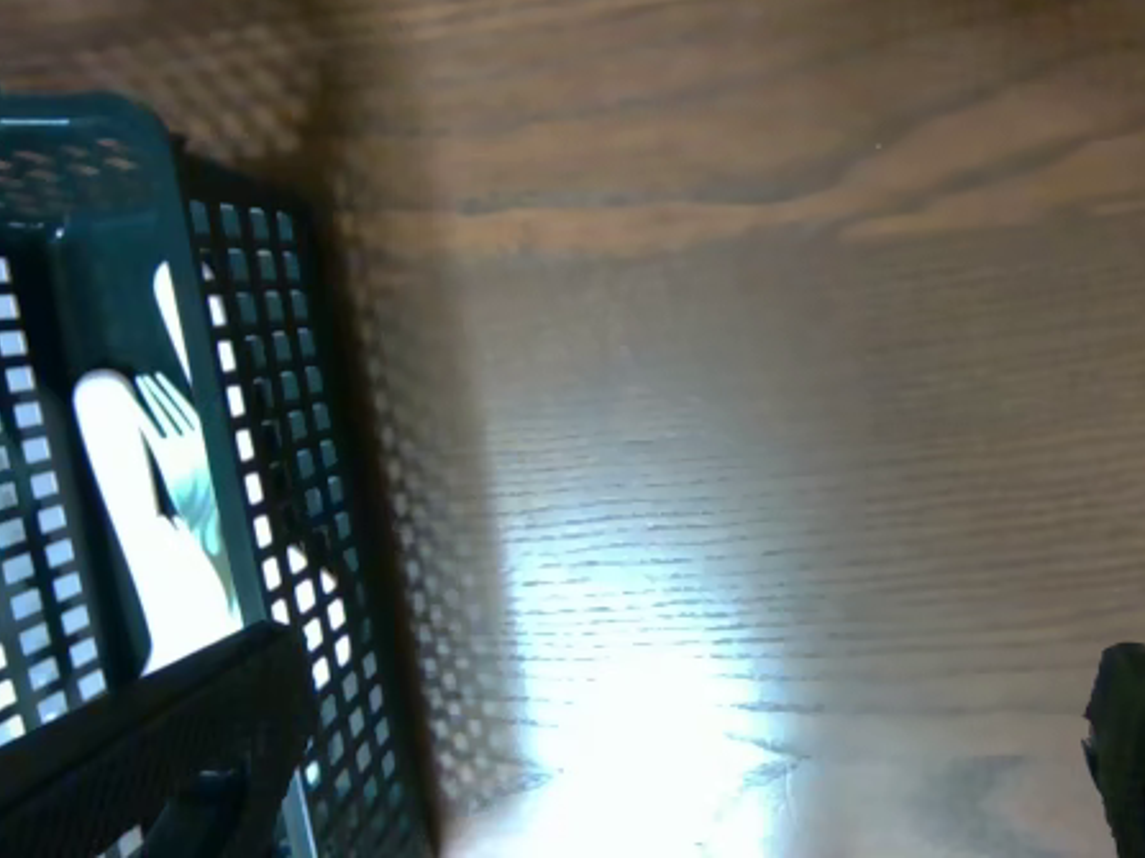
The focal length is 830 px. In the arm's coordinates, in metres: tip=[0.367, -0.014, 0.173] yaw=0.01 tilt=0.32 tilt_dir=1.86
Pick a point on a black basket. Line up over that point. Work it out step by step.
Black basket: at (49, 195)
Where the gripper would land: (748, 433)
Error right in the picture: about -0.216 m
Error up in the picture: about 0.076 m
Picture right, in the arm's axes = (cos(yaw), sin(yaw)) = (cos(0.01), sin(0.01)) = (1.000, 0.010)
Picture up, in the arm's axes = (-sin(yaw), cos(yaw)) = (-0.010, 1.000)
Move = error right * picture right + error up * picture up = -0.216 * (1.000, 0.010) + 0.076 * (-0.010, 1.000) = (-0.217, 0.074) m
Target = tip + move = (0.367, -0.014) + (-0.217, 0.074) = (0.150, 0.060) m
Length of the move = sqrt((-0.217)^2 + 0.074^2) = 0.229 m
Already lined up (within 0.02 m)? 0.229 >= 0.02, so no
